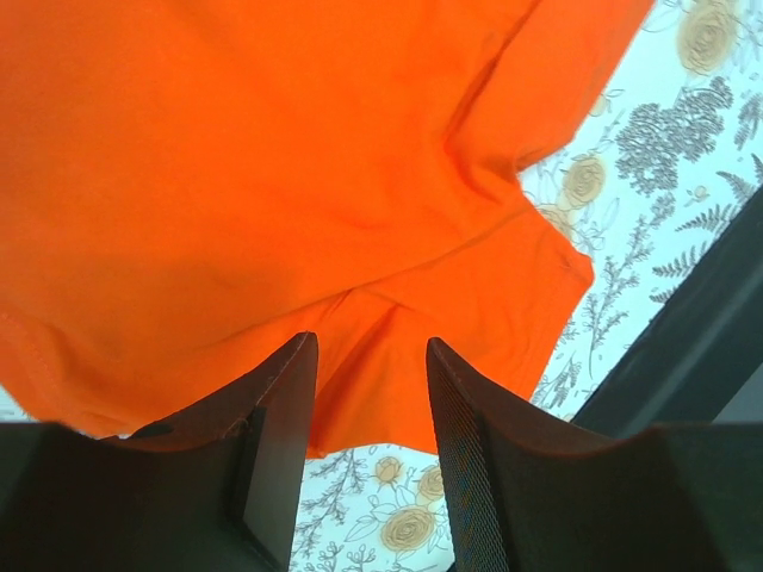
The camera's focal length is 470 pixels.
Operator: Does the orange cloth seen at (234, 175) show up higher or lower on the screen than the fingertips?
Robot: The orange cloth seen at (234, 175) is higher in the image.
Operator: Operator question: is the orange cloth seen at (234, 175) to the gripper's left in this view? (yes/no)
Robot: yes
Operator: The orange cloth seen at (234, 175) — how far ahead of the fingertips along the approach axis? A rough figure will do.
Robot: The forward offset of the orange cloth seen at (234, 175) from the gripper's fingertips along the approach axis is 10 centimeters.
